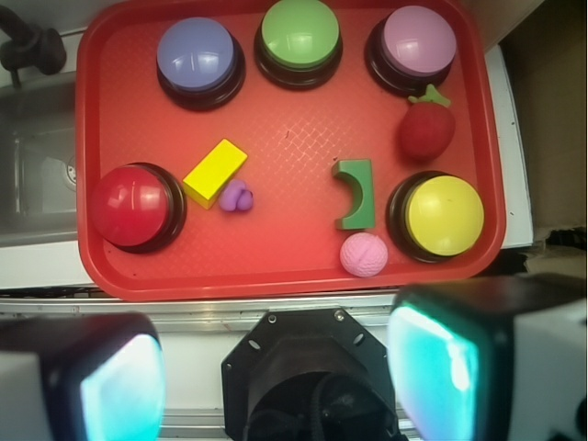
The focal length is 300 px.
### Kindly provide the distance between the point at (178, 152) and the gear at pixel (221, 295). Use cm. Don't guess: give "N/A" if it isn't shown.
N/A

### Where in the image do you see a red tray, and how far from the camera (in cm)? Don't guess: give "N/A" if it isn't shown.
(294, 248), 31.5 centimetres

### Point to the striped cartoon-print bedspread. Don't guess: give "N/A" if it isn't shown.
N/A

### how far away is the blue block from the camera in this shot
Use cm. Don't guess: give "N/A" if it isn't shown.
N/A

